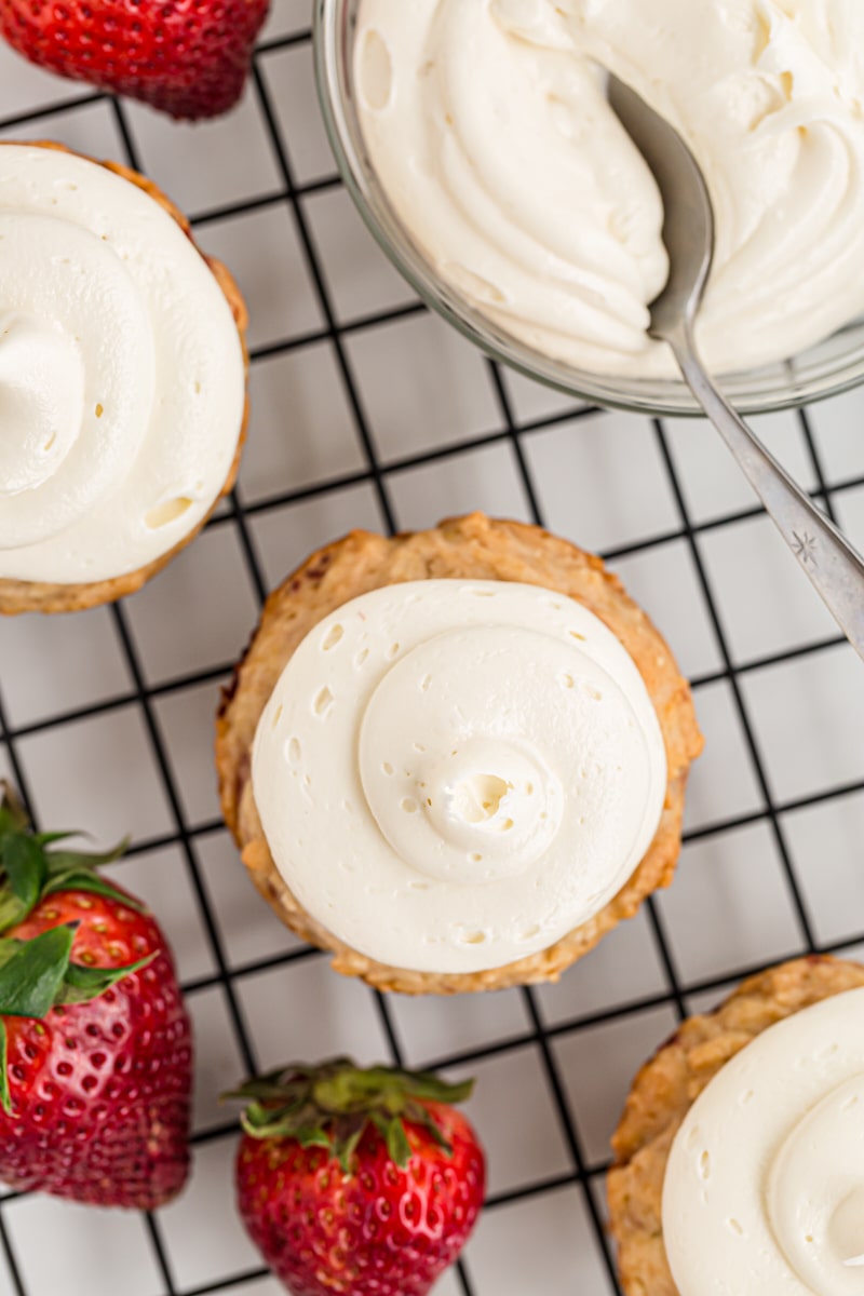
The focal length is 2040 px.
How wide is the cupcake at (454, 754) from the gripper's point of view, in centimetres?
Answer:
Looks like 7 cm.
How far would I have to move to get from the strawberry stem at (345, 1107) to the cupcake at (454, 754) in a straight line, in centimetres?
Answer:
My estimate is 7 cm.
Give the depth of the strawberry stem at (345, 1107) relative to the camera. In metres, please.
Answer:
Looks like 0.31 m.
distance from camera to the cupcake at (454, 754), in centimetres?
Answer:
Its depth is about 28 cm.
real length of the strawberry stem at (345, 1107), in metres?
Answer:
around 0.04 m
